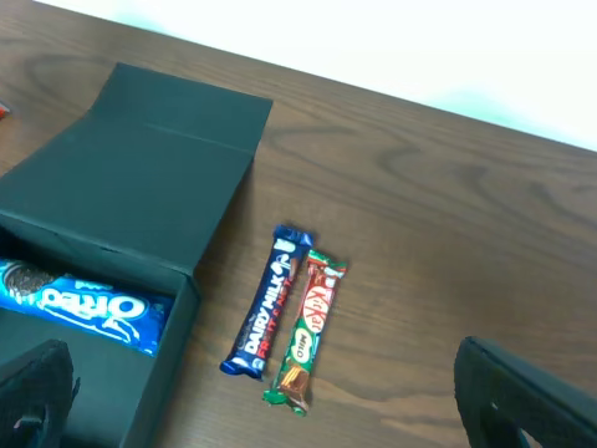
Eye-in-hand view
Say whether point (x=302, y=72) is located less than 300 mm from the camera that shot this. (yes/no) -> No.
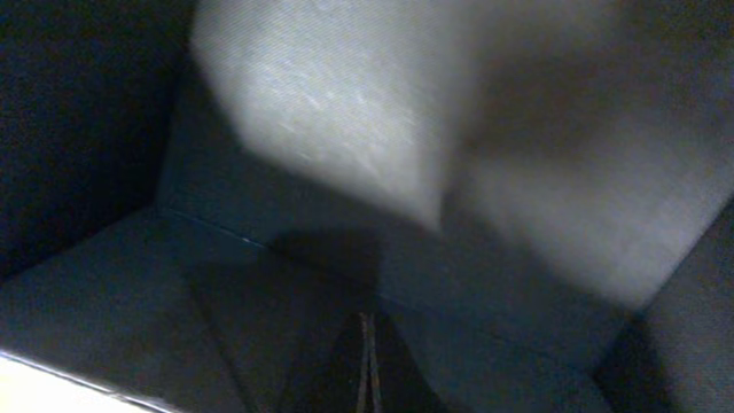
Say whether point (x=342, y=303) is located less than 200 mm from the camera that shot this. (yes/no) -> Yes.
